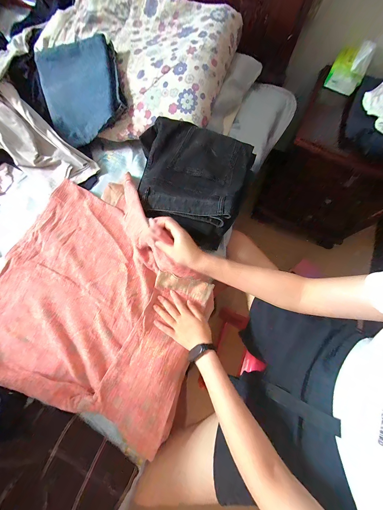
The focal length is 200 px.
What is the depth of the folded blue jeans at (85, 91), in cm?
55.4
